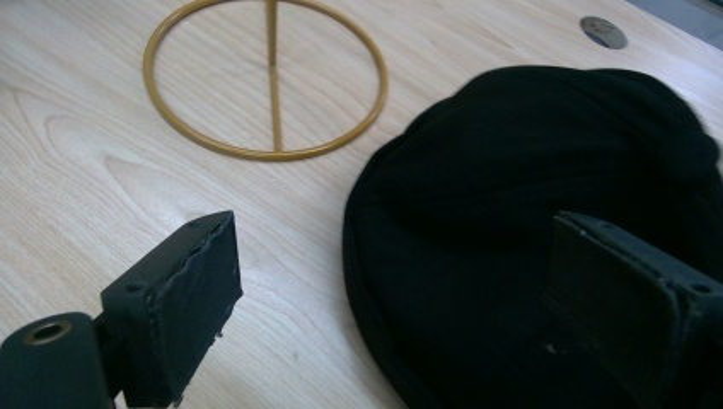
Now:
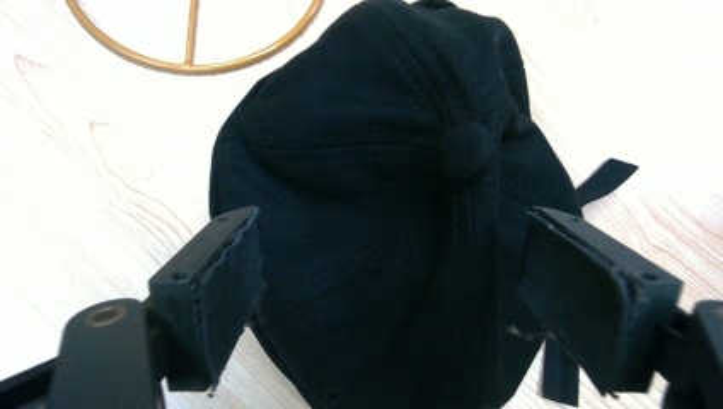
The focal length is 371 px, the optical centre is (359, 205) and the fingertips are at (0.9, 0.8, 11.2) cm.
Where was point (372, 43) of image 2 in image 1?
[534, 92]
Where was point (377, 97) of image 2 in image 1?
[552, 135]
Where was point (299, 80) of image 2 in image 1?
[455, 134]
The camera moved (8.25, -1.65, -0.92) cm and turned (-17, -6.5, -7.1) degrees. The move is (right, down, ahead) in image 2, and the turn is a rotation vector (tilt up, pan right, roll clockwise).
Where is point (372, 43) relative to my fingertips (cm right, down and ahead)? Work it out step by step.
In image 1: (534, 92)
Lens distortion: small
Corrected for the turn = (534, 92) rotated by (17, 6.5, 7.1) degrees = (644, -26)
Shift in x = 644 - 372 = 272 px
Pixels from centre = 644 - 359 = 285 px
Depth = (focal length · move right - pixels from centre · move ahead) / shift = (371 · 8.25 - 285 · (-0.92)) / 272 = (3060.75 - (-262.2)) / 272 = 3322.95 / 272 = 12.2 cm
Right of the camera = (x - centre x) · depth / focal length = (372 - 359) · 12.2 / 371 = 0.4 cm
Down from the camera = (y - centre y) · depth / focal length = (43 - 205) · 12.2 / 371 = -5.3 cm
Offset = (right, down, depth) - fingertips = (0.4, -5.3, 12.2) - (0.9, 0.8, 11.2) = (-0.5, -6.1, 1.0) cm
Is that point where the fingertips would close? no
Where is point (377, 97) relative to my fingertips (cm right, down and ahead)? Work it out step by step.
In image 1: (552, 135)
Lens distortion: small
Corrected for the turn = (552, 135) rotated by (17, 6.5, 7.1) degrees = (650, 33)
Shift in x = 650 - 377 = 273 px
Pixels from centre = 650 - 359 = 291 px
Depth = (focal length · move right - pixels from centre · move ahead) / shift = (371 · 8.25 - 291 · (-0.92)) / 273 = (3060.75 - (-267.72)) / 273 = 3328.47 / 273 = 12.2 cm
Right of the camera = (x - centre x) · depth / focal length = (377 - 359) · 12.2 / 371 = 0.6 cm
Down from the camera = (y - centre y) · depth / focal length = (97 - 205) · 12.2 / 371 = -3.6 cm
Offset = (right, down, depth) - fingertips = (0.6, -3.6, 12.2) - (0.9, 0.8, 11.2) = (-0.3, -4.4, 1.0) cm
Is that point where the fingertips would close? no
